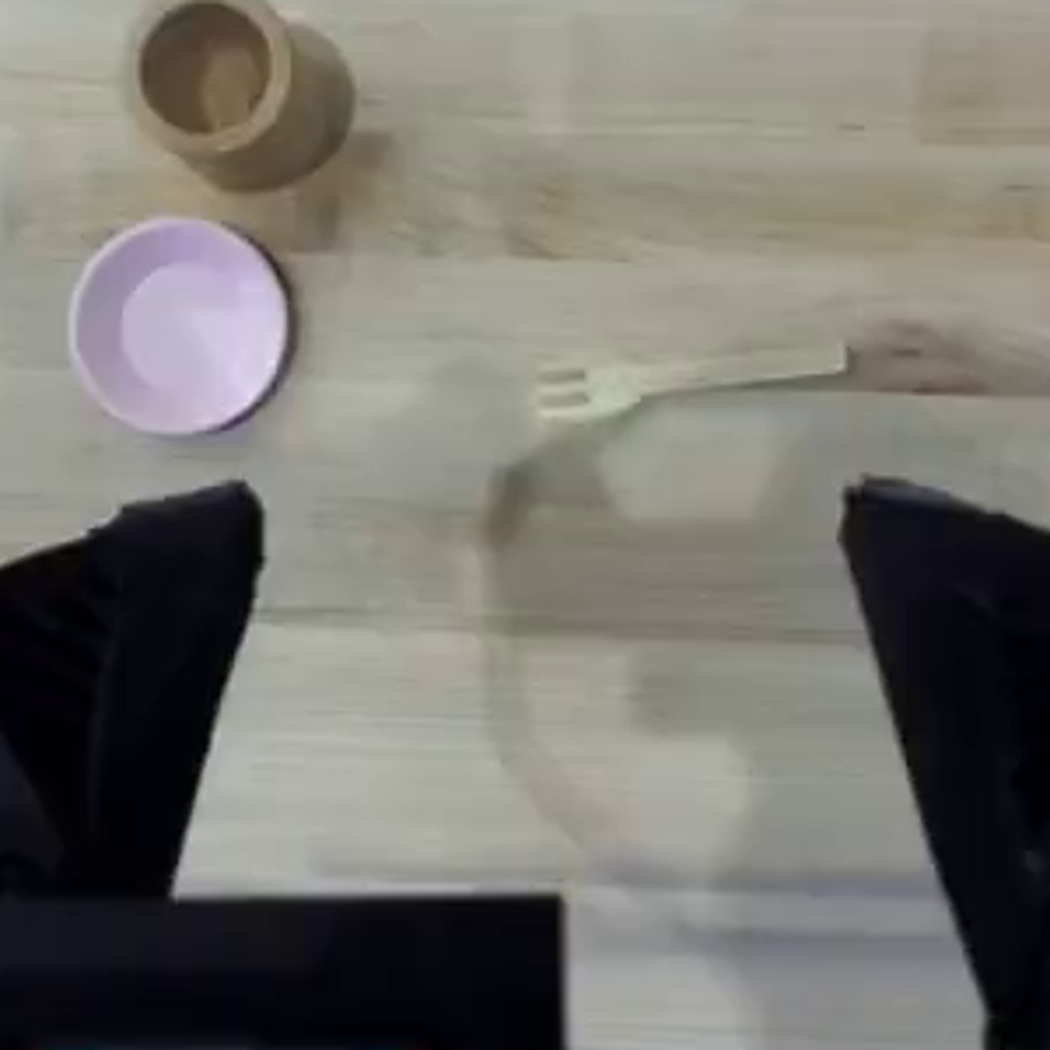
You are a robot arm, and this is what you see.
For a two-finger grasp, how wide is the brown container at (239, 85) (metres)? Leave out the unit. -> 0.077
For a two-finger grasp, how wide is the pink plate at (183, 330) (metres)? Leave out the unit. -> 0.082
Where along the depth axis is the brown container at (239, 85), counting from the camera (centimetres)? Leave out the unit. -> 43.9
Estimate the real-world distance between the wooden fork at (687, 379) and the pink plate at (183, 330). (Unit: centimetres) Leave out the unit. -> 18.5
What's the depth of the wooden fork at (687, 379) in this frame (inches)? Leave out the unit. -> 18.2
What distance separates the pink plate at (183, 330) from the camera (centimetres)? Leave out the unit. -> 46.9
